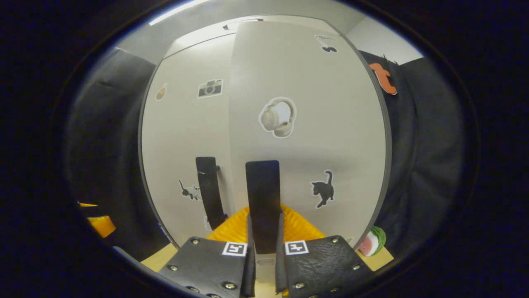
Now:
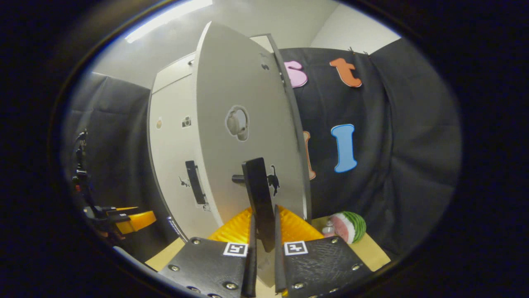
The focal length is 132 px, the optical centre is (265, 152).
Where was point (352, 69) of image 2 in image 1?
[388, 76]
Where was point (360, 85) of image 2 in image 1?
[395, 93]
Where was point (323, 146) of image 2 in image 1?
hidden
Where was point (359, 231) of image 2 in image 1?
[380, 245]
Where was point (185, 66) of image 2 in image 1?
[219, 29]
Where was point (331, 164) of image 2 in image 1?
hidden
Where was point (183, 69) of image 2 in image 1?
[215, 32]
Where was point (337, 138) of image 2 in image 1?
hidden
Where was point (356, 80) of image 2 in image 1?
[392, 87]
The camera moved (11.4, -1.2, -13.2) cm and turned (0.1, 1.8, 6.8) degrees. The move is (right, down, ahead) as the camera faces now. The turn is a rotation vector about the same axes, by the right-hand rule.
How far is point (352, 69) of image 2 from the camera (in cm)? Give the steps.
Same point in image 1: (388, 76)
Lens distortion: too large to triangulate
Depth by eye: about 53.6 cm
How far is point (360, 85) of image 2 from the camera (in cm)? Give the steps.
Same point in image 1: (395, 93)
Lens distortion: too large to triangulate
Depth by eye: about 54.4 cm
